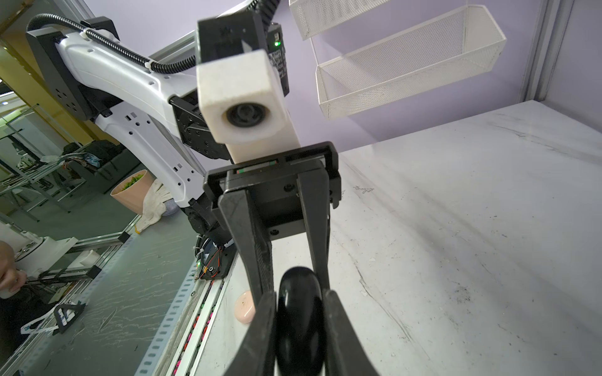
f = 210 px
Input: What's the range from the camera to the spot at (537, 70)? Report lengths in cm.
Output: I'd say 48.5 cm.
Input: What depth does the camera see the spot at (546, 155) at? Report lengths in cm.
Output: I'd estimate 38.0 cm.
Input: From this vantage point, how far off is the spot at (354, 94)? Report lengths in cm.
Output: 42.3 cm, roughly.
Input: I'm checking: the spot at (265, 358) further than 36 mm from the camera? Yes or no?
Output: Yes.
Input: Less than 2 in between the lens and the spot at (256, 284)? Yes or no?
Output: No.
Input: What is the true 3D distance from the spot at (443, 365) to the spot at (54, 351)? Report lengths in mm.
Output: That's roughly 768 mm.
